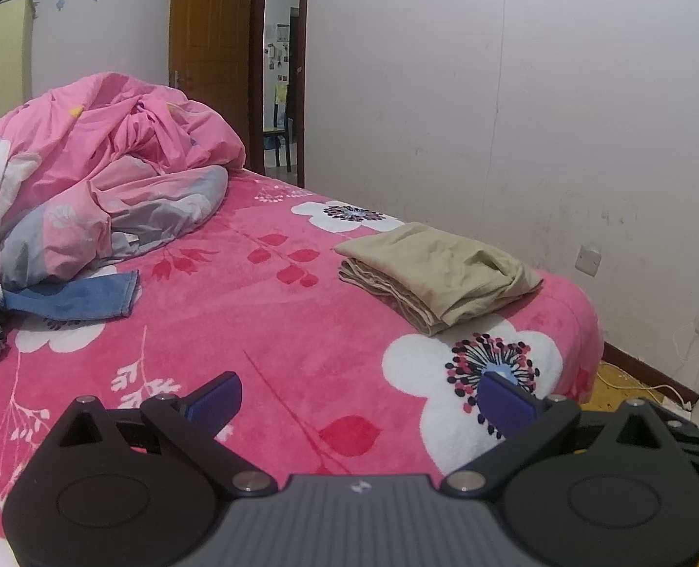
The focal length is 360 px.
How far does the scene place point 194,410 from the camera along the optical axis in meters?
0.10

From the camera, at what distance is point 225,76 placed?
2.22 m

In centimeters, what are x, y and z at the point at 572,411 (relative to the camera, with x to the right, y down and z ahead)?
(5.8, 3.3, 7.8)

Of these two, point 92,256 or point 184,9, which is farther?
point 184,9

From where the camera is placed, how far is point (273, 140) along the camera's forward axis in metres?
3.37

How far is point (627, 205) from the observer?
90.2 cm

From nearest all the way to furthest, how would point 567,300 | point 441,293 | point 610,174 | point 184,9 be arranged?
1. point 441,293
2. point 567,300
3. point 610,174
4. point 184,9

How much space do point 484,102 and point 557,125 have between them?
30.4 centimetres

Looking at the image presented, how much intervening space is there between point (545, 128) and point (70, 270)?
138.5 centimetres

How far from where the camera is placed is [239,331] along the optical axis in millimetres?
441

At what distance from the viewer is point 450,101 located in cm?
128.8

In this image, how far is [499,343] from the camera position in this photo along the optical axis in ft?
1.35

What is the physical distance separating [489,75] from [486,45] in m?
0.12

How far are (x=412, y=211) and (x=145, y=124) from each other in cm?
118.5

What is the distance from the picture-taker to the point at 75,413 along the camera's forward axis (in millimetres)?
72

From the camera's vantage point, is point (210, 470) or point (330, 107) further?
point (330, 107)

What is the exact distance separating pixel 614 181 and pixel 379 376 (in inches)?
42.36

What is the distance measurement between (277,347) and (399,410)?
16.4 centimetres

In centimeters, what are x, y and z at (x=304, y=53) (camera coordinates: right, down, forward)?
(-27.7, -138.6, 185.6)

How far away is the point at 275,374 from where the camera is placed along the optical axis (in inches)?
14.69

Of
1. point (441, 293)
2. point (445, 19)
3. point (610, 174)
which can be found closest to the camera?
point (441, 293)

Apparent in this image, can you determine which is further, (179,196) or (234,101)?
(234,101)

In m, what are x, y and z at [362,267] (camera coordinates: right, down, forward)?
(0.019, -0.023, 0.516)
